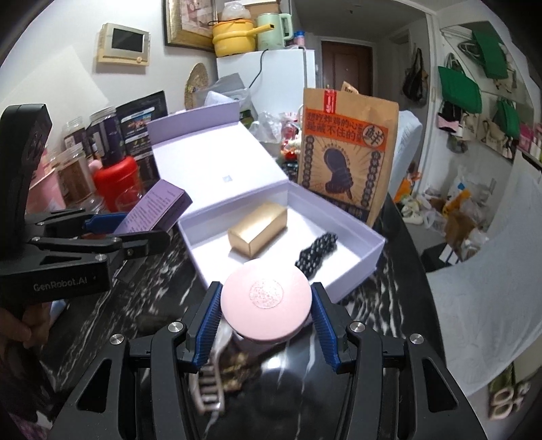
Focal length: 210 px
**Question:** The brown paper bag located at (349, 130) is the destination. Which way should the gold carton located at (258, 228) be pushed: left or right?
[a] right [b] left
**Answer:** [a]

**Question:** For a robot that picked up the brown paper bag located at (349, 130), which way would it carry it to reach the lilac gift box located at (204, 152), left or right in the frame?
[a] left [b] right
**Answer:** [a]

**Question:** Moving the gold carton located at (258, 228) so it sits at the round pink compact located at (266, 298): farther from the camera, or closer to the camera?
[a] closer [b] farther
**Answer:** [a]

